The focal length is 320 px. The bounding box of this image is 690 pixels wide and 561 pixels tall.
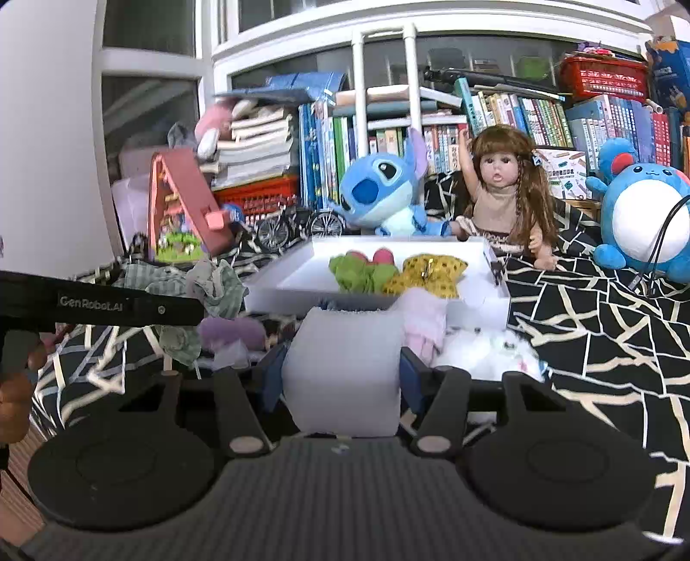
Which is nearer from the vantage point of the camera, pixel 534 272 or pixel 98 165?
pixel 534 272

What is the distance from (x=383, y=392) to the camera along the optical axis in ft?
0.397

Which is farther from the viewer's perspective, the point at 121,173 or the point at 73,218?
the point at 121,173

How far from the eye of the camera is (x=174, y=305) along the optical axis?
171 millimetres

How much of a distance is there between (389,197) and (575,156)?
1.283ft

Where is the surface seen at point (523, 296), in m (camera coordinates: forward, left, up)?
(0.348, -0.223, -0.026)

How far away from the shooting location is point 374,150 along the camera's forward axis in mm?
624

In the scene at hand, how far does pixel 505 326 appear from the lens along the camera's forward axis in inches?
11.40

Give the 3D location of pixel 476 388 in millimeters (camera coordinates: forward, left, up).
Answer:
(83, -39, -33)

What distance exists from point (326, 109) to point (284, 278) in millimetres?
374

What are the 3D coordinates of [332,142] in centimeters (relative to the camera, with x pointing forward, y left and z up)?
(62.9, 1.7, 27.4)

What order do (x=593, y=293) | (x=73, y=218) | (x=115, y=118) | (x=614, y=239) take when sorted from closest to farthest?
(x=593, y=293) < (x=614, y=239) < (x=73, y=218) < (x=115, y=118)

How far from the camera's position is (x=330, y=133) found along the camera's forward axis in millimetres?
622

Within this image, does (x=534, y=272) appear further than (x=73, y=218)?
No

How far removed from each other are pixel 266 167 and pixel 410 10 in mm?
567

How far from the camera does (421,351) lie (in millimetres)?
234

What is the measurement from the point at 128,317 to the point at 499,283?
356 millimetres

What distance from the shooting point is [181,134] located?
779mm

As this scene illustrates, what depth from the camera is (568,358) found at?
0.229 m

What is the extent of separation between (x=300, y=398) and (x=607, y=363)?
270 millimetres

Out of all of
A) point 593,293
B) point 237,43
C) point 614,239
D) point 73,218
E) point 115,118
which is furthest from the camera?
point 237,43

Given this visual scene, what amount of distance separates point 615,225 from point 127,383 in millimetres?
677

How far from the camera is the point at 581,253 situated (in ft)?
1.451
